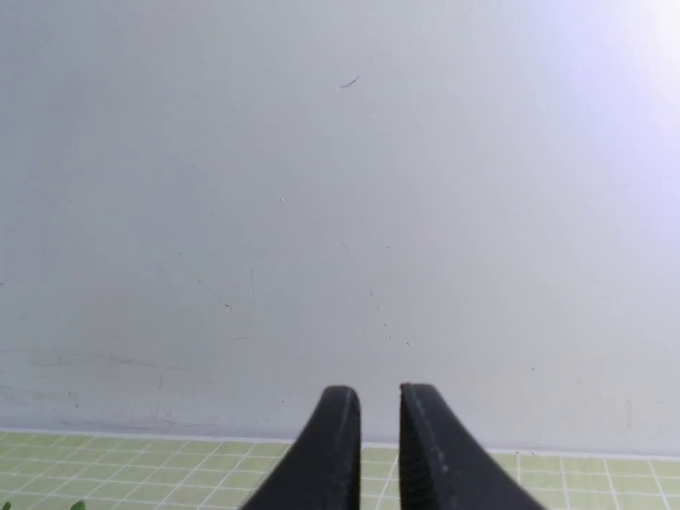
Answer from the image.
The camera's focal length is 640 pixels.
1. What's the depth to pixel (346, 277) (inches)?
Measured from the camera, pixel (346, 277) is 31.4 inches away.
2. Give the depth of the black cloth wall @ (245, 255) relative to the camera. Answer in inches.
I can't spot any black cloth wall.
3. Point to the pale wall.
(344, 213)
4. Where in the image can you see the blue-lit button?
There isn't a blue-lit button in this view.
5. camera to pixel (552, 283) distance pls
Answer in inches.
The distance from the camera to pixel (552, 283) comes out to 29.0 inches.
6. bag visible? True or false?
false
